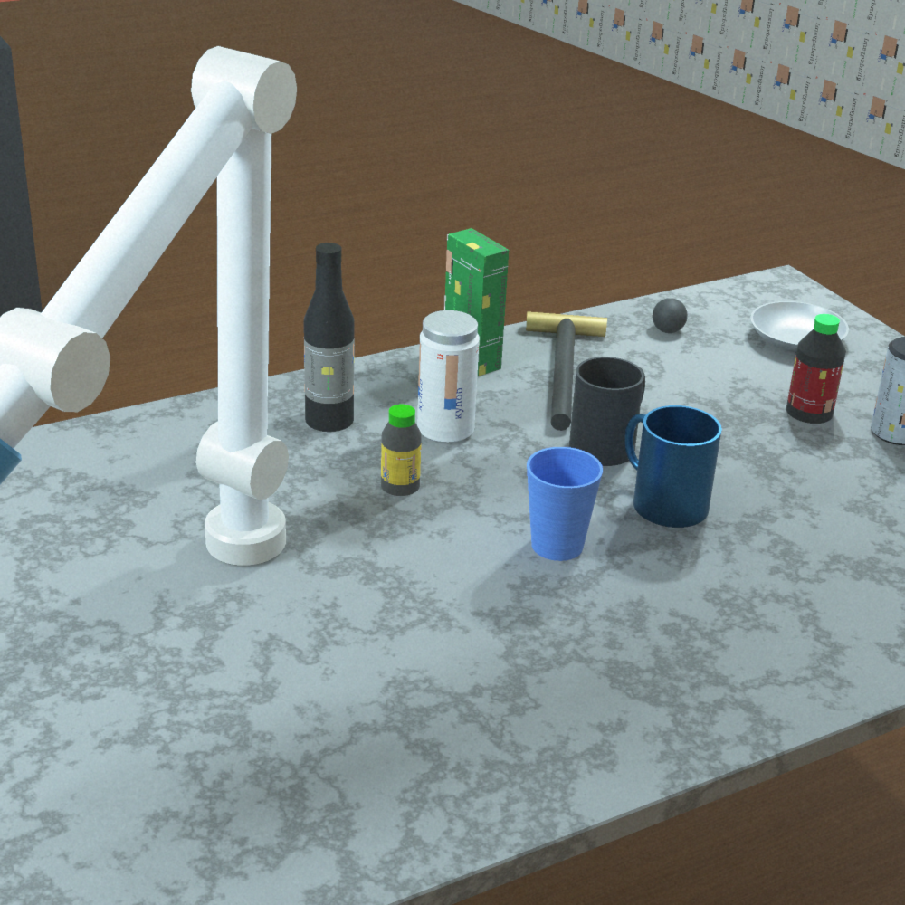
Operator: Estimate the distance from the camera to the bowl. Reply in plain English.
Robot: Estimated at 2.11 m.
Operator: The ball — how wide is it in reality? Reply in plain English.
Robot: Maybe 0.05 m.
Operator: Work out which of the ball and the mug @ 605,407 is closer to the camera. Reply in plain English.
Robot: I'd say the mug.
